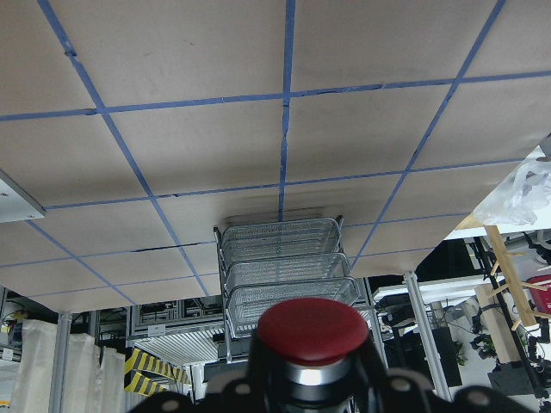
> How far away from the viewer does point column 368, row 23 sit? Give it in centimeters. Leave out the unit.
44.9
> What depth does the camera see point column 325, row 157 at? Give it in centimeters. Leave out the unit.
68.2
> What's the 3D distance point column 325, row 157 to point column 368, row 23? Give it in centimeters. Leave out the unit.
26.4
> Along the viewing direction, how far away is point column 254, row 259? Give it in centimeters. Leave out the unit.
92.1
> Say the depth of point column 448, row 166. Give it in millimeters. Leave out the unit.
769
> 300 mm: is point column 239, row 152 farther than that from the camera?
Yes.
